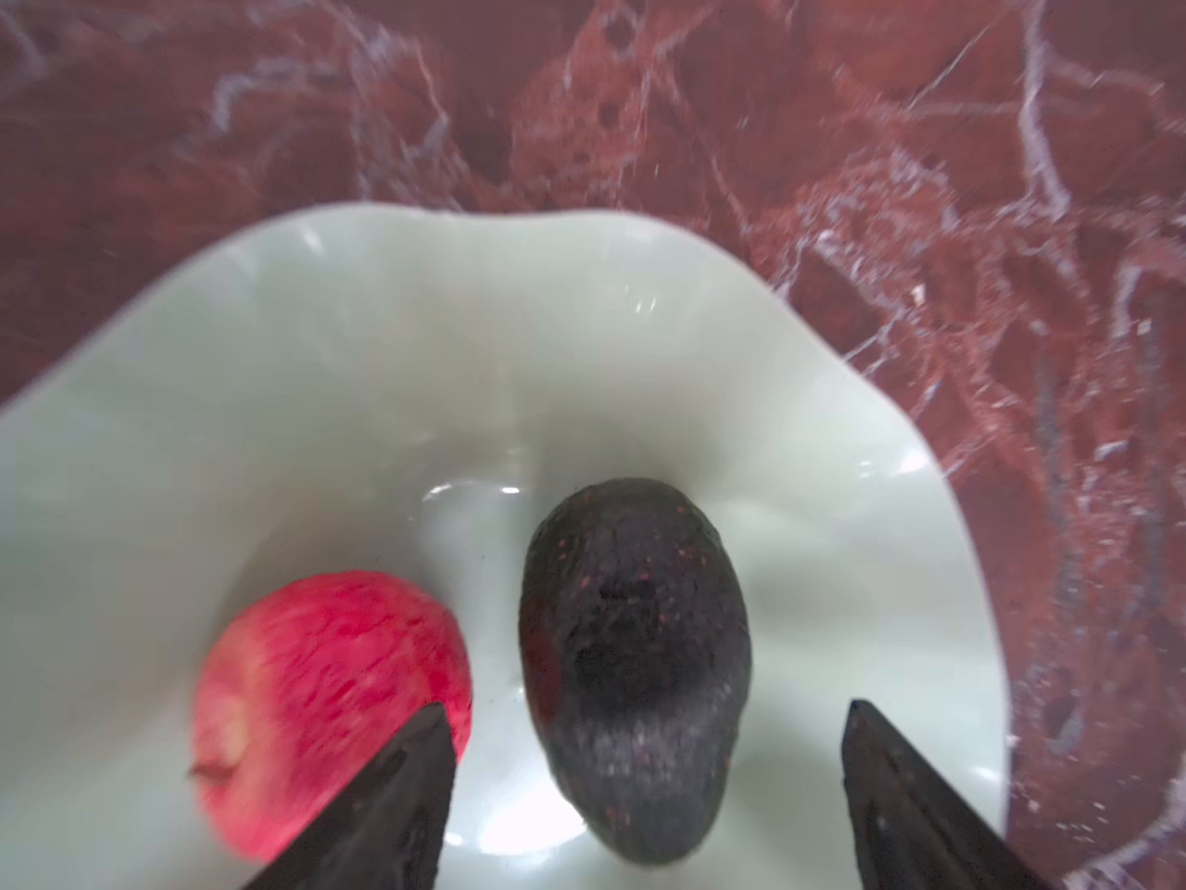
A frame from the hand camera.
The dark avocado — how wide is it in reality? Answer in a sentence.
I'd estimate 5.0 centimeters.
Could you work out the distance between the small red apple @ <345, 651> and the bowl @ <361, 389>? Tell me briefly.
Roughly 5.2 centimeters.
